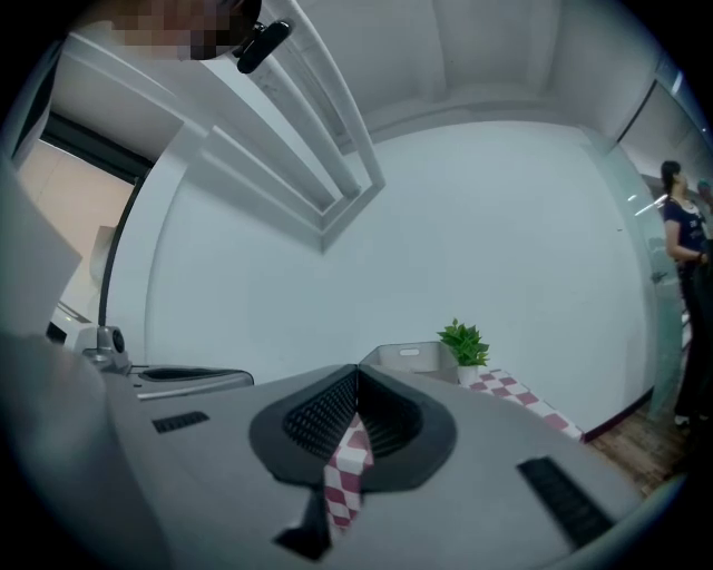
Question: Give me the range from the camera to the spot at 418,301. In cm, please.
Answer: Around 87.0 cm

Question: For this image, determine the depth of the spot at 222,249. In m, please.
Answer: Around 0.512 m

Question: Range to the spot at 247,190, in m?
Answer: Around 0.625 m

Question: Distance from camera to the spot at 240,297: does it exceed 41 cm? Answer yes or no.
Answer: Yes

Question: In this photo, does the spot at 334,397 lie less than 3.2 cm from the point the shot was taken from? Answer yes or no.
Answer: No

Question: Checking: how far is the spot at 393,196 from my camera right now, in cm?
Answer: Around 101.8 cm

